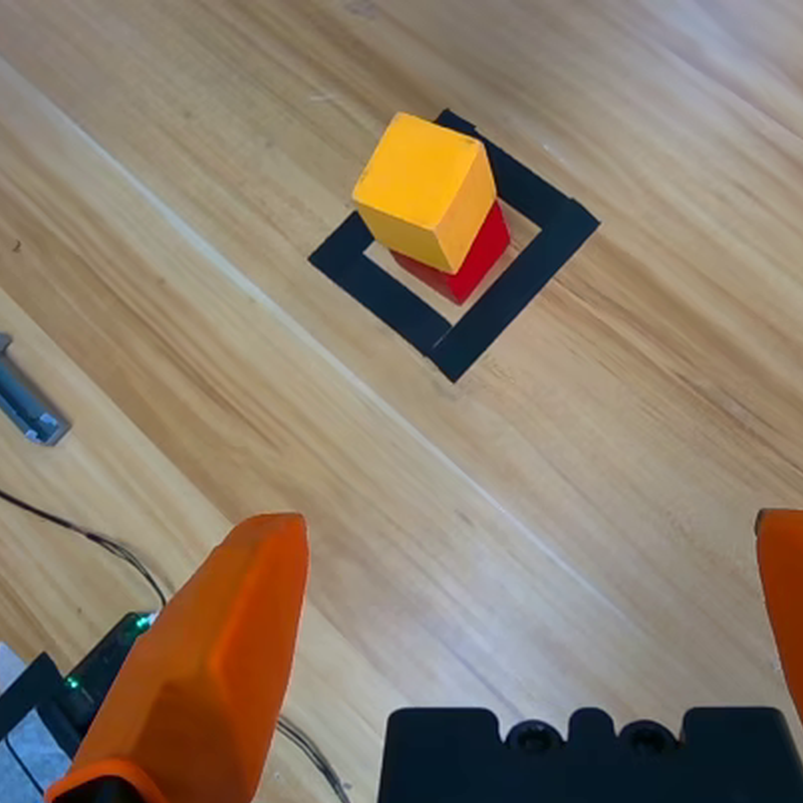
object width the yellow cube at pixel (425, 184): 0.052 m
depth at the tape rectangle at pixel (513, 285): 0.367 m
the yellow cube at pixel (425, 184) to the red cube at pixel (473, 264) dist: 0.056 m
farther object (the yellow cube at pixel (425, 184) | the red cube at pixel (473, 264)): the red cube
